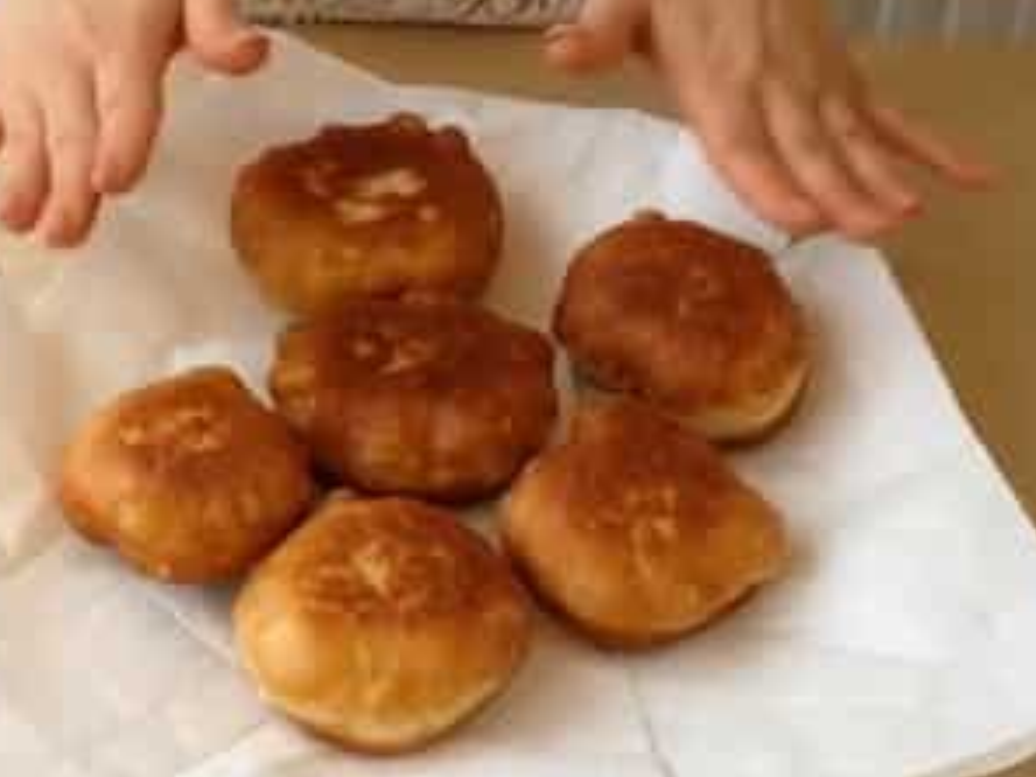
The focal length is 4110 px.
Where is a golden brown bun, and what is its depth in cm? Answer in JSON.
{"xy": [383, 624], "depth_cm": 128.3}
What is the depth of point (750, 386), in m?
1.387
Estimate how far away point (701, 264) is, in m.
1.414
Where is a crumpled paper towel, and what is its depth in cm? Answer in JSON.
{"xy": [575, 726], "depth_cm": 130.6}
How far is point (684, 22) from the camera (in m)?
1.461
